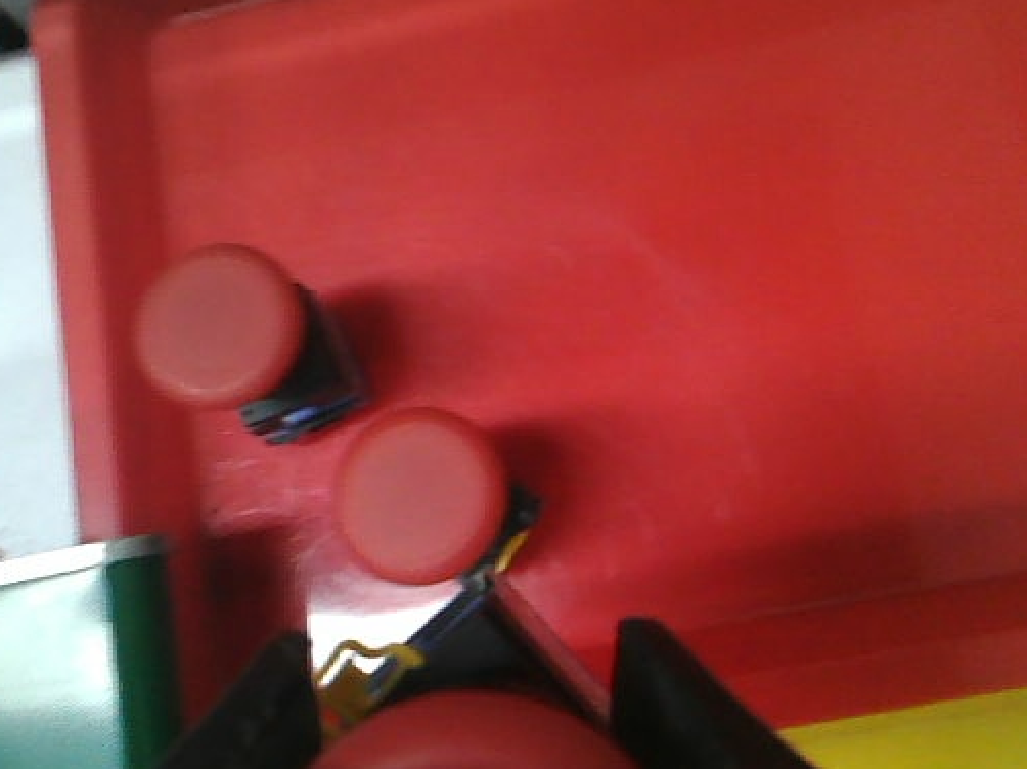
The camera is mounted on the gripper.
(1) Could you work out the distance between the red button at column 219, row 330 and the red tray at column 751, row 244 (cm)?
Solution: 15
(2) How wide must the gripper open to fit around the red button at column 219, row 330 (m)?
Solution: 0.04
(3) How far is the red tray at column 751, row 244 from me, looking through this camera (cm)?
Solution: 29
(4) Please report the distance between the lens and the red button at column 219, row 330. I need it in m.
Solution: 0.24
